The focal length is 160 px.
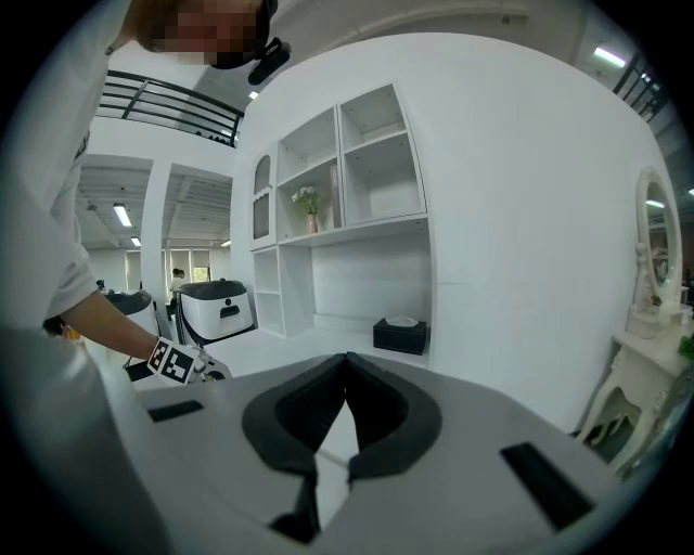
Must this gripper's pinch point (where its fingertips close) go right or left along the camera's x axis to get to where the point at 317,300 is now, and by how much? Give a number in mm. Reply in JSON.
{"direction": "left", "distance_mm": 181}

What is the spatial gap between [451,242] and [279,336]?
955 mm

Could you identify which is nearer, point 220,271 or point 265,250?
point 265,250

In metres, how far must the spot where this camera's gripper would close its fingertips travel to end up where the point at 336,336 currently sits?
0.747

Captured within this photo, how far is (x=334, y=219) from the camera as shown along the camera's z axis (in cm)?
60.8

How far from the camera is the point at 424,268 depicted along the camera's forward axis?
0.667 m

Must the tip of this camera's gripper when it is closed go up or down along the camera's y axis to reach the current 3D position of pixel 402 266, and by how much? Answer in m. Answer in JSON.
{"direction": "up", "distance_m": 0.096}

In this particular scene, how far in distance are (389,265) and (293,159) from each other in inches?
33.19

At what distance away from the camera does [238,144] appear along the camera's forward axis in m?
1.541

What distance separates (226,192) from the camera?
2.133m

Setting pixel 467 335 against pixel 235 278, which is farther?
pixel 235 278

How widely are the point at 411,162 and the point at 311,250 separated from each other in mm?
712

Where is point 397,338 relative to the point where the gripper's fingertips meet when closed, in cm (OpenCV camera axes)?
(20.1, 19.3, 49.6)

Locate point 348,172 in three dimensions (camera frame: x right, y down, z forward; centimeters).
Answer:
(0.4, -40.4, 58.2)

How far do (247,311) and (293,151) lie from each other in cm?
122.3

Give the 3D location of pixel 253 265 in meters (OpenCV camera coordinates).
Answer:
(-0.577, -0.066, 0.920)

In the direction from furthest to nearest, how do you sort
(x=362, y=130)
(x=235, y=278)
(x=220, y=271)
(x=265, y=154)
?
(x=220, y=271) → (x=235, y=278) → (x=265, y=154) → (x=362, y=130)

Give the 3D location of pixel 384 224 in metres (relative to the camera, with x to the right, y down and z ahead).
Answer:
(0.123, -0.170, 0.527)

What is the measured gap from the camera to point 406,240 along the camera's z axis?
0.696 meters

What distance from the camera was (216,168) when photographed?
140.3cm

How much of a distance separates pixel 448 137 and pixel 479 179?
243mm

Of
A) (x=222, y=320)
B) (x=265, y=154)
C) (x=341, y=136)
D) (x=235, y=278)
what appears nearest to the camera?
(x=341, y=136)

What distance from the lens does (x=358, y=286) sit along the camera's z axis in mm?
838

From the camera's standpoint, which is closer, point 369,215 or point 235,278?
point 369,215

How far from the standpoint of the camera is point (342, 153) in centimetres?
55.9

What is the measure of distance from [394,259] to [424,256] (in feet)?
0.446

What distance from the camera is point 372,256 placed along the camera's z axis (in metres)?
0.785
